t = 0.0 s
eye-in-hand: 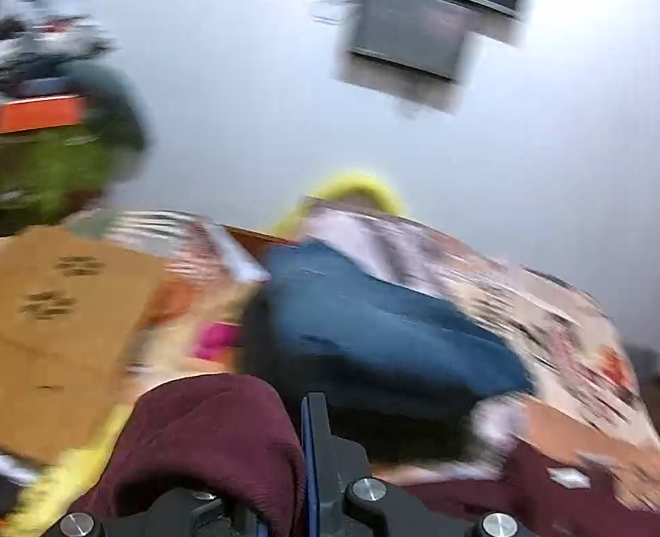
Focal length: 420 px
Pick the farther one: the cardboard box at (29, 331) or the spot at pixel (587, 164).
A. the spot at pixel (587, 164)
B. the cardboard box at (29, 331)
A
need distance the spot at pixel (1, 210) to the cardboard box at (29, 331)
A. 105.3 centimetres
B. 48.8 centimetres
A
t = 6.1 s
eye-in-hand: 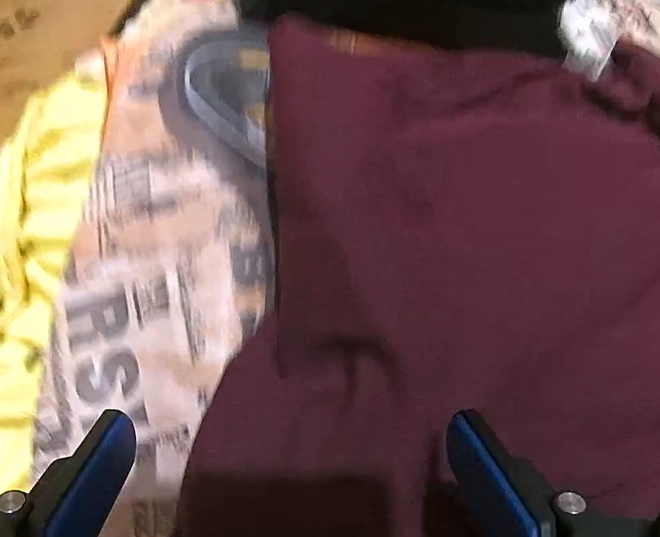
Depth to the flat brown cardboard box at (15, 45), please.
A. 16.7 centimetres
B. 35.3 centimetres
B
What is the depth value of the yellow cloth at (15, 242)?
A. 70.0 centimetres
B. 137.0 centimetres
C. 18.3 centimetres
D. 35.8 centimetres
C
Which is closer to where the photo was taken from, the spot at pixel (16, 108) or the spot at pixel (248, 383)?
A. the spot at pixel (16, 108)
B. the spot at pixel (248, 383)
B
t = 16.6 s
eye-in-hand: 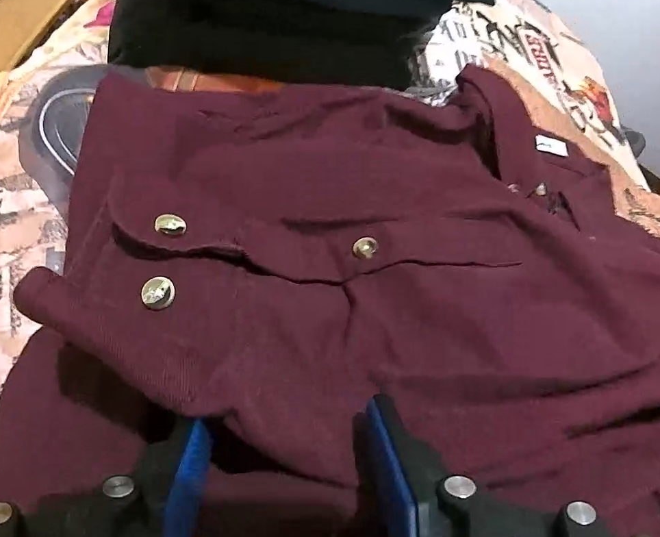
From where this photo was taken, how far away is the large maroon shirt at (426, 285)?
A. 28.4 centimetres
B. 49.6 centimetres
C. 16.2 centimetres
C
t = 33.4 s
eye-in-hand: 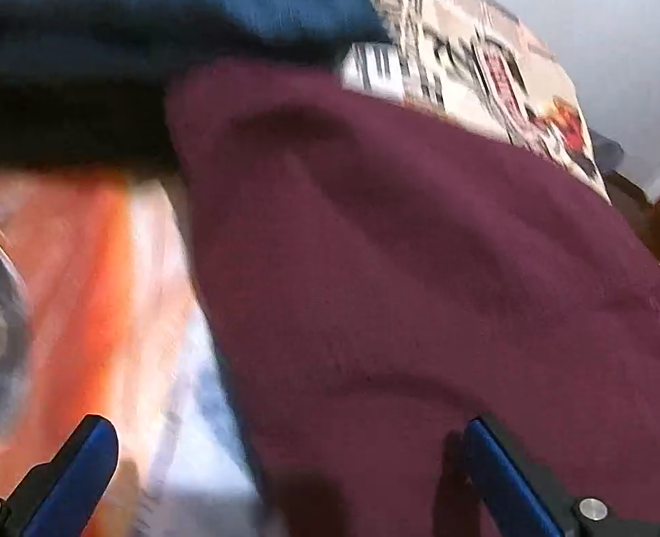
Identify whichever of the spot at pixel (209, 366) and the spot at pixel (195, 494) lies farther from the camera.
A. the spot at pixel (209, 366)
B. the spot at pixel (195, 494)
A
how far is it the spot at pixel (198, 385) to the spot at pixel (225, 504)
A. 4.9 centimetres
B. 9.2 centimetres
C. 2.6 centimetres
A
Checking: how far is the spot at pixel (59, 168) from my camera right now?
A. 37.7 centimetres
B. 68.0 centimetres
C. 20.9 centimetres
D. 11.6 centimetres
C
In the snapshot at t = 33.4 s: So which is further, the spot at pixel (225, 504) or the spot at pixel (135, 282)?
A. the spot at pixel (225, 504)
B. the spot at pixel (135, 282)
B
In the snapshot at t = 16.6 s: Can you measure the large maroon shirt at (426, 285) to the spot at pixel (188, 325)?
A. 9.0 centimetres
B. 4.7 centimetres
A
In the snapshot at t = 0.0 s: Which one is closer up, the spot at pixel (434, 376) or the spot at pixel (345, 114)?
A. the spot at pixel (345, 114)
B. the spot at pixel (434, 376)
B
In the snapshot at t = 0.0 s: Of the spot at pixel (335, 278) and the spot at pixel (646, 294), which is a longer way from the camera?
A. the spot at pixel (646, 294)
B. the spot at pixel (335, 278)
A
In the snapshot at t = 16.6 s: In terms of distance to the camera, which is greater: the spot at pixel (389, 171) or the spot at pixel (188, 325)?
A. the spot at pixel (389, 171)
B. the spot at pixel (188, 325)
A
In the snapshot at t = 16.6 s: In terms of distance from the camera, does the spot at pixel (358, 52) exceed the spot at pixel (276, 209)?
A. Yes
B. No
A
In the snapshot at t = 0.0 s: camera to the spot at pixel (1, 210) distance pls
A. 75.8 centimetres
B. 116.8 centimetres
B
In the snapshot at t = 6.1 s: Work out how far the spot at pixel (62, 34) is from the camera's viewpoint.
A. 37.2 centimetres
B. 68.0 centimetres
A
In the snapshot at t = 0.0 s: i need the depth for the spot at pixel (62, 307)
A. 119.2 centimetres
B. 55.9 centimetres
B
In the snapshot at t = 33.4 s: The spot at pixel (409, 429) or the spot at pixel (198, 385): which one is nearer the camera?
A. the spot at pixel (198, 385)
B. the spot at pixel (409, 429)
B
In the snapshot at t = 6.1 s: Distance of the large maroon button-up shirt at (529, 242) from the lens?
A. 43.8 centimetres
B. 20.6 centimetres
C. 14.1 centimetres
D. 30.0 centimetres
C
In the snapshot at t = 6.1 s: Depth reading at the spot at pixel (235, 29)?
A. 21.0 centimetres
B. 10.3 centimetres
A
